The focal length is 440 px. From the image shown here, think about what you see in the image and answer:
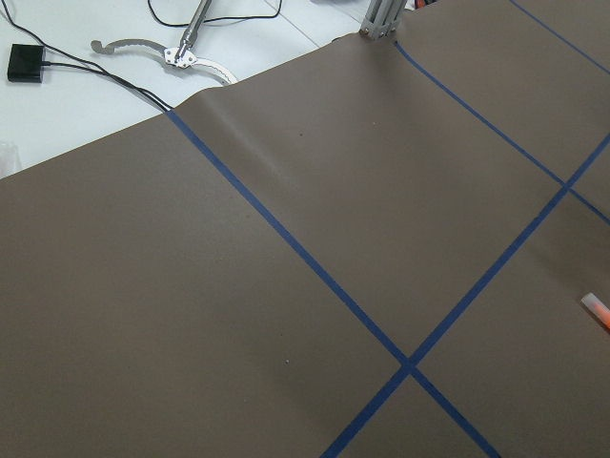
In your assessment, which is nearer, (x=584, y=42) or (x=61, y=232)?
(x=61, y=232)

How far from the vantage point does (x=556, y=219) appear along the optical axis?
1.995ft

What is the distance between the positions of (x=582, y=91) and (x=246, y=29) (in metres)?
0.63

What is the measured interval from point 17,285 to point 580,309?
0.61m

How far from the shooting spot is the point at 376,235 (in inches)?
20.44

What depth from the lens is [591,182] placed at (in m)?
0.67

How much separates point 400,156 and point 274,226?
218mm

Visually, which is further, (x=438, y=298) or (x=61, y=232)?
(x=438, y=298)

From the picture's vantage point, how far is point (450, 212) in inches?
22.32

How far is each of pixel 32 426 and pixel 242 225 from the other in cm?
25.5

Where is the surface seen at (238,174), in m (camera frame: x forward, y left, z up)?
(0.517, 0.078, 0.066)

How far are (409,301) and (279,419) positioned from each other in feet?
0.62

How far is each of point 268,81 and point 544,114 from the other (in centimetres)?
46.9

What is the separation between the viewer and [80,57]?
694 mm

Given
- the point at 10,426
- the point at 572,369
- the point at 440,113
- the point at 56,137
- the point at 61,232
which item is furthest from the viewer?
the point at 440,113

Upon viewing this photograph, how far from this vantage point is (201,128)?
539mm

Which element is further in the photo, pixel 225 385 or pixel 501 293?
pixel 501 293

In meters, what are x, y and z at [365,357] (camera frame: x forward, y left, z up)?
(0.437, -0.060, -0.125)

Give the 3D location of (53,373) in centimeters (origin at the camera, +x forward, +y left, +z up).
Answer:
(36.3, 20.7, -11.8)

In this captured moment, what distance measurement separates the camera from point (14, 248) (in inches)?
16.09

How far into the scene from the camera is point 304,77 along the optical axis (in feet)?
2.09

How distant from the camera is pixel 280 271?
1.521 feet

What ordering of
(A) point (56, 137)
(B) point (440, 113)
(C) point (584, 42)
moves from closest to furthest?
(A) point (56, 137) → (B) point (440, 113) → (C) point (584, 42)
